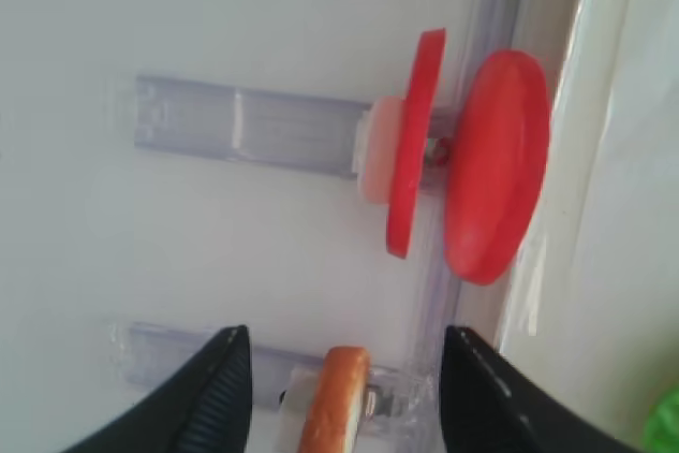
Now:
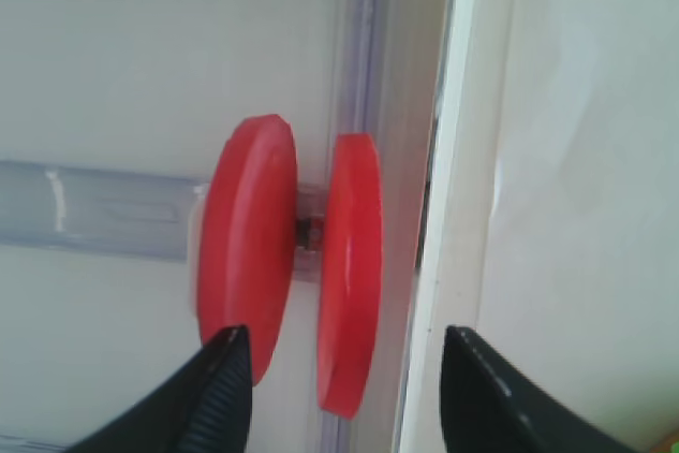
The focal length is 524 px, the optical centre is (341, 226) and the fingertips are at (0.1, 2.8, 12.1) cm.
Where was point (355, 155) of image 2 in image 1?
[522, 72]
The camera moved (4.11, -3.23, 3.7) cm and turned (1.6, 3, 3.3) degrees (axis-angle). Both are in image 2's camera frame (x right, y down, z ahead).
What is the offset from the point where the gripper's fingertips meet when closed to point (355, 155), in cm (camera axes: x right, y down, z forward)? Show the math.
Match in image 1: (522, 72)
Lens distortion: small
With the camera's turn undone = (522, 72) rotated by (-1.6, -3, -3.3) degrees = (482, 81)
Shift in x = 482 - 355 = 127 px
Pixels from centre = 482 - 341 = 141 px
Depth = (focal length · move right - pixels from centre · move ahead) / shift = (524 · 4.11 - 141 · 3.7) / 127 = (2153.64 - 521.7) / 127 = 1631.94 / 127 = 12.8 cm
Right of the camera = (x - centre x) · depth / focal length = (355 - 341) · 12.8 / 524 = 0.3 cm
Down from the camera = (y - centre y) · depth / focal length = (155 - 226) · 12.8 / 524 = -1.7 cm
Offset = (right, down, depth) - fingertips = (0.3, -1.7, 12.8) - (0.1, 2.8, 12.1) = (0.2, -4.5, 0.7) cm
Between the fingers? no
